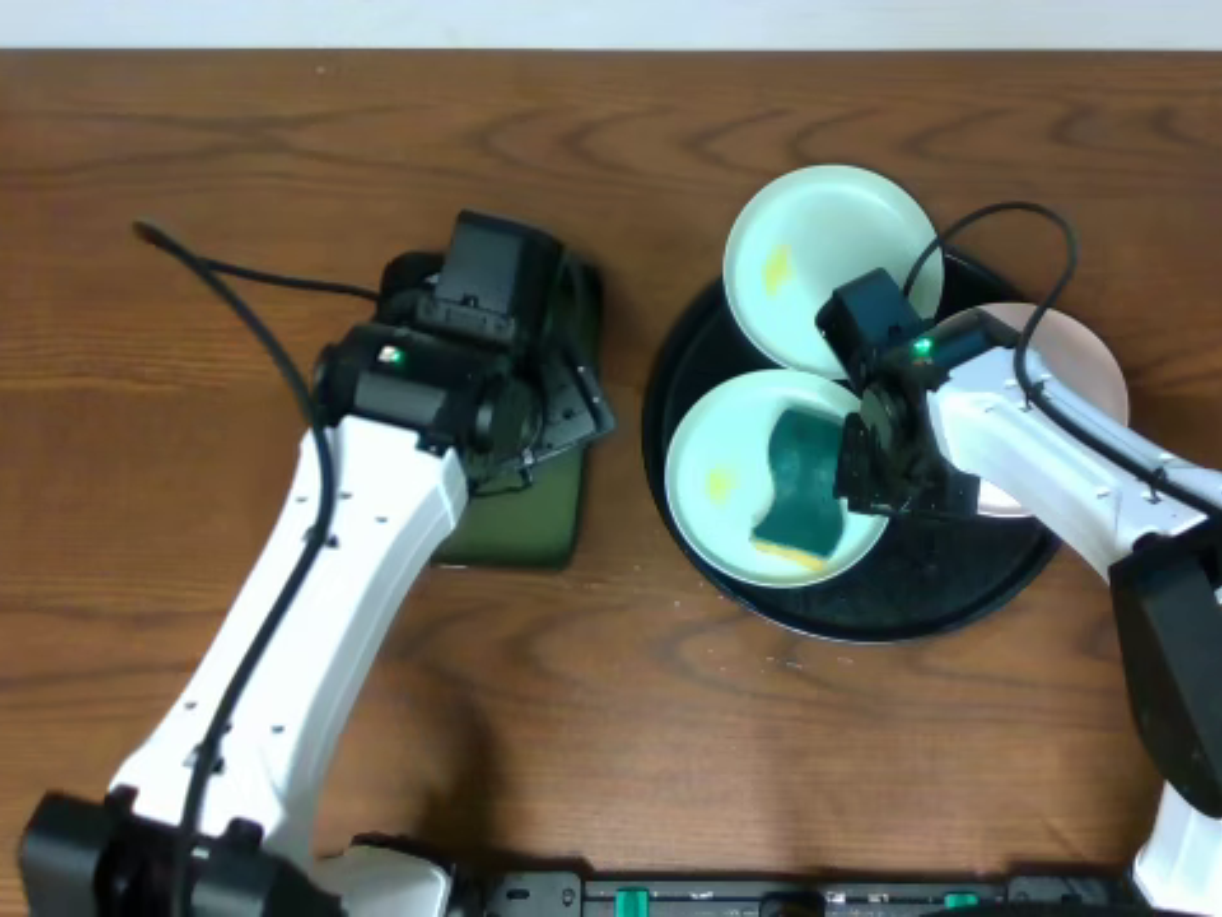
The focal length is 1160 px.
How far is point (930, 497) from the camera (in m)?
0.816
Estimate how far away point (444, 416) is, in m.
0.500
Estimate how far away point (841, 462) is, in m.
0.828
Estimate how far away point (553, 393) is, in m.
0.693
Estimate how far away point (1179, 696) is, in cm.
47.2
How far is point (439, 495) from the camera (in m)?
0.499
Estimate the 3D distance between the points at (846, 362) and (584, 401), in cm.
17.7
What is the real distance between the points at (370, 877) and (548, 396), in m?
0.282
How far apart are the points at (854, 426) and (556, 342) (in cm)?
24.6
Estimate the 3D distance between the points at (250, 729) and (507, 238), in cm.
26.2
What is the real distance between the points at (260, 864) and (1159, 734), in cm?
36.9
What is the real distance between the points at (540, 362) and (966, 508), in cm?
31.8
